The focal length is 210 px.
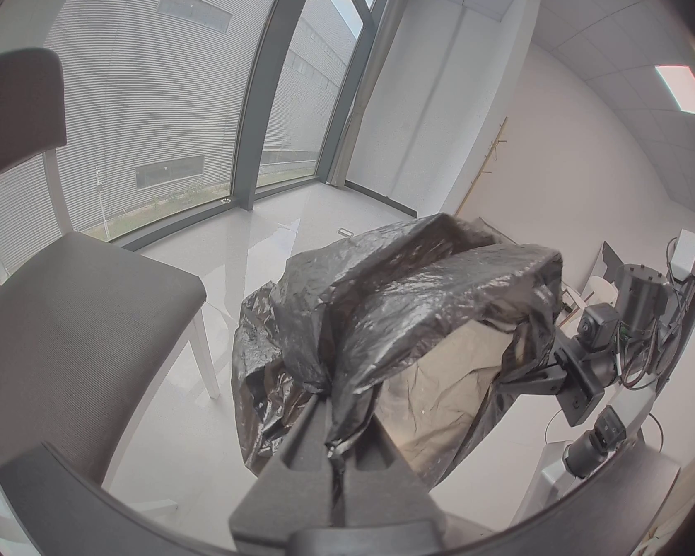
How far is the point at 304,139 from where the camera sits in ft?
6.27

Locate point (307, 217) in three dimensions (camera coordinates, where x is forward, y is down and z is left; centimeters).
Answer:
(163.9, -47.9, 31.2)

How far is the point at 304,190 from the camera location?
2.17 m

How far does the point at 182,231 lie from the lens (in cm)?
100.2

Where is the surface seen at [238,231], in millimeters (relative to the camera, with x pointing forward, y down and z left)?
(1184, -282, 654)

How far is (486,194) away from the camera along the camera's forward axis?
7.521 ft

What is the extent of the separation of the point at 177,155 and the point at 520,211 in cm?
339.0

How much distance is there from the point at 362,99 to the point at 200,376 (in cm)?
290.3

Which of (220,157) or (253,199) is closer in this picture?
(220,157)

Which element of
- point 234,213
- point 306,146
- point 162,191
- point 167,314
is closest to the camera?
point 167,314

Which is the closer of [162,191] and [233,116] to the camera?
[162,191]

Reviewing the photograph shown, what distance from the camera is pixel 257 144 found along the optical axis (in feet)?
3.81

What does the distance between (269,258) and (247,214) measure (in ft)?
1.72

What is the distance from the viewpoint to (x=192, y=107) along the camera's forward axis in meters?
0.74

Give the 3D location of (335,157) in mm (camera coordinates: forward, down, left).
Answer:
(2477, -1516, 136)

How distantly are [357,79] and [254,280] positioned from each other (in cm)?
254.2

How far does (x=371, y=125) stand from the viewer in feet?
7.72

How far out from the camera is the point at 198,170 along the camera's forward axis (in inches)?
39.68

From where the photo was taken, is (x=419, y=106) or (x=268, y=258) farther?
(x=419, y=106)

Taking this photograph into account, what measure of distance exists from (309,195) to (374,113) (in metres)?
1.42

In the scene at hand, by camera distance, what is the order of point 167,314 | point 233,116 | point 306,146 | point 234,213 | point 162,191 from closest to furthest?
point 167,314 → point 162,191 → point 233,116 → point 234,213 → point 306,146

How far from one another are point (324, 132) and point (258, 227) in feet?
5.61

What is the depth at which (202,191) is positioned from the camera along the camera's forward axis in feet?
3.66
